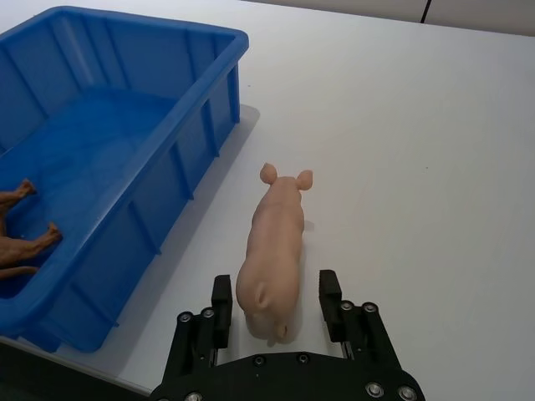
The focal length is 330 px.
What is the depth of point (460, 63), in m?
0.363
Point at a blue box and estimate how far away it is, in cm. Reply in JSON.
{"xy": [201, 126], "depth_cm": 22.2}
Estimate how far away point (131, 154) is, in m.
0.262
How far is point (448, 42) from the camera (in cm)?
39.4
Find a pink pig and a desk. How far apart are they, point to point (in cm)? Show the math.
Pink pig: pixel (276, 251), depth ≈ 15.3 cm
Desk: pixel (417, 167), depth ≈ 26.1 cm
Gap in the image plane ≈ 12.6 cm
Depth gap = 26.1 - 15.3 = 10.8 cm
Distance = √(gap in the image plane² + depth gap²) = √(12.6² + 10.8²) = 16.6 cm
